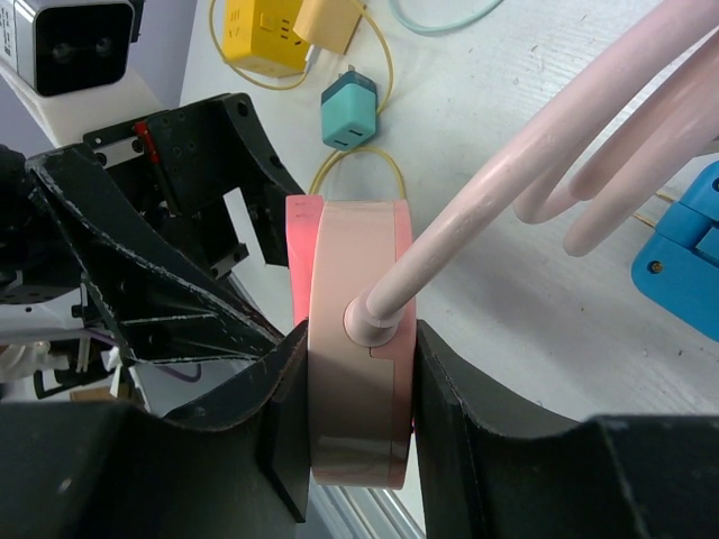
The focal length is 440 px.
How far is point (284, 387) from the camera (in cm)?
9.0
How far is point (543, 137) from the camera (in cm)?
6.6
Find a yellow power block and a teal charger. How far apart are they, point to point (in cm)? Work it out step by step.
Yellow power block: at (261, 42), depth ≈ 36.9 cm
Teal charger: at (351, 98), depth ≈ 31.8 cm
Difference in the image plane ≈ 10.4 cm
Depth difference = 36.9 - 31.8 = 5.1 cm
Straight-line distance = √(difference in the image plane² + depth difference²) = √(10.4² + 5.1²) = 11.6 cm
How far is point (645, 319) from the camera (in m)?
0.204
